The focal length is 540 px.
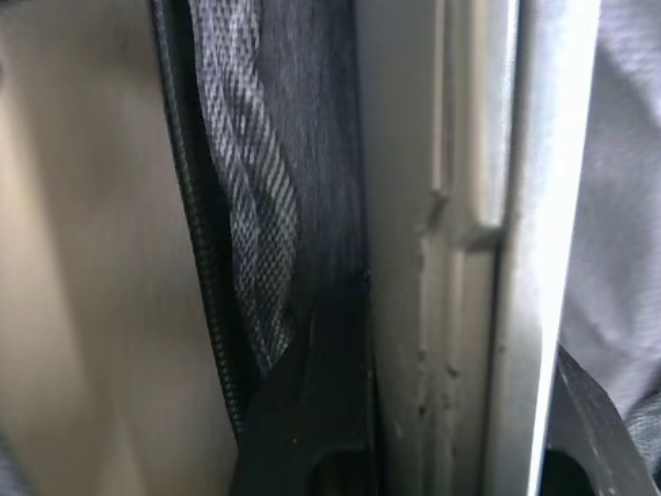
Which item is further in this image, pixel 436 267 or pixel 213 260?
pixel 213 260

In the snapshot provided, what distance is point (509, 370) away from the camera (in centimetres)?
5.3

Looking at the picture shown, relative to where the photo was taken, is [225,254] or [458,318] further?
[225,254]

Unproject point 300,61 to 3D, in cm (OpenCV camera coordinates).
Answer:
(-0.4, -2.6, 7.6)

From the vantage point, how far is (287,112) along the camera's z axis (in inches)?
3.04

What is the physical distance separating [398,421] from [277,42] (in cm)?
5.3

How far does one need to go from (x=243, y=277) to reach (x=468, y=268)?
43mm

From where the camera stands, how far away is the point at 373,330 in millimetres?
66

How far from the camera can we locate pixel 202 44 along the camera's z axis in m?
0.07

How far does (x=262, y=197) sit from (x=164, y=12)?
28 millimetres

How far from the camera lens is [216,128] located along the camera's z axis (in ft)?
0.25

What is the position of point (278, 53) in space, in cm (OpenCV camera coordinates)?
(-0.7, -2.7, 7.5)

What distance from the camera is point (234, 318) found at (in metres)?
0.09

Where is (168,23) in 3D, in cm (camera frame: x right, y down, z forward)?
(-2.2, -3.0, 7.2)

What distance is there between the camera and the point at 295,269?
0.09 meters

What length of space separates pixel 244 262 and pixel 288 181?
1.5cm

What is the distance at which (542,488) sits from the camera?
0.06m

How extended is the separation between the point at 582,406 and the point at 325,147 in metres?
0.05

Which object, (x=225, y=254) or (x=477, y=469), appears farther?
(x=225, y=254)

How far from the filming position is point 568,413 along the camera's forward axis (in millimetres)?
63
